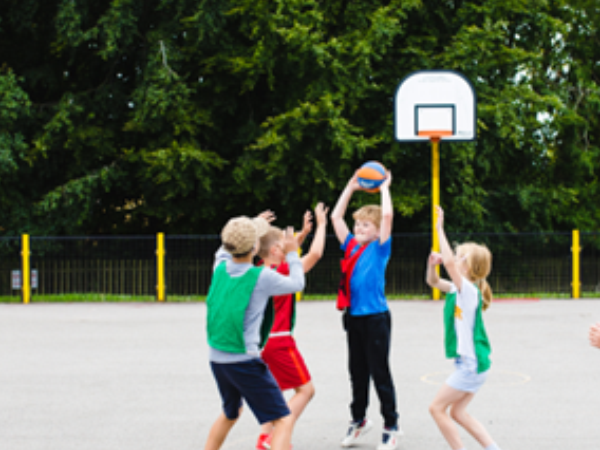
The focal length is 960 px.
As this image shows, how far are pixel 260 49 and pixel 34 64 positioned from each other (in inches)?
352

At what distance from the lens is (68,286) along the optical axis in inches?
987

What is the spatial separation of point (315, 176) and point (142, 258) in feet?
16.5

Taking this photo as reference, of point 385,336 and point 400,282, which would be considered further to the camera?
point 400,282

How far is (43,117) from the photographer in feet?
92.7

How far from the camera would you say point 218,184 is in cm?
2778

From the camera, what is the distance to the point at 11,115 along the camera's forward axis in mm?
26177

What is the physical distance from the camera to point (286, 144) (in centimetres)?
2531

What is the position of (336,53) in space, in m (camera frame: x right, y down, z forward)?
(0.98, -4.48, 25.20)

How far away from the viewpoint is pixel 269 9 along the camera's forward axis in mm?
25219

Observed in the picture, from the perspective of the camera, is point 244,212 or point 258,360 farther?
point 244,212

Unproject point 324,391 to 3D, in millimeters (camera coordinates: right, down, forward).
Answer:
(260, 1769, 10094)

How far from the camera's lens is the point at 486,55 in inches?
1054

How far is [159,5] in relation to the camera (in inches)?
1075

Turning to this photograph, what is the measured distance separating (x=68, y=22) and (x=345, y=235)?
20.8 m

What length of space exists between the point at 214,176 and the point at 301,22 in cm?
521

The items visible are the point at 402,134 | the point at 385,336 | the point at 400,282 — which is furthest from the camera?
the point at 400,282

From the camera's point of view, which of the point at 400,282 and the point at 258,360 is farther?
the point at 400,282

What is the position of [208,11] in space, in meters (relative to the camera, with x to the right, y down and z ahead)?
(-2.48, -5.78, 26.24)

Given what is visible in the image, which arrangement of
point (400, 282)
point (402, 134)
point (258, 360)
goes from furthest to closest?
point (400, 282)
point (402, 134)
point (258, 360)

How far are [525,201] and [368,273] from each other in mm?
22754

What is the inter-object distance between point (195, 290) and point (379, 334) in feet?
59.2

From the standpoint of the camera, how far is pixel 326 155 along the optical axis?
25815mm
